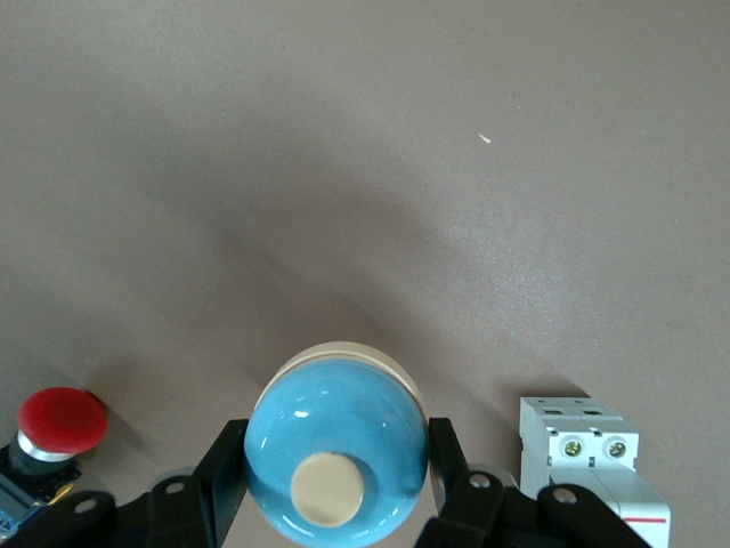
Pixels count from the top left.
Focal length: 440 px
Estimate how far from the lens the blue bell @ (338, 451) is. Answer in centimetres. 12.1 cm
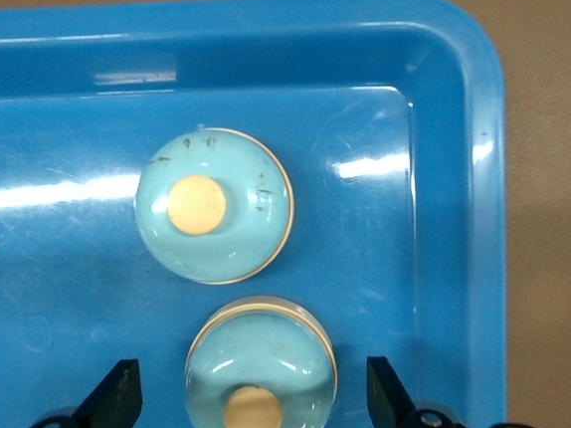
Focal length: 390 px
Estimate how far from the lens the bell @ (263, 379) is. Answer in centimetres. 13.1 cm
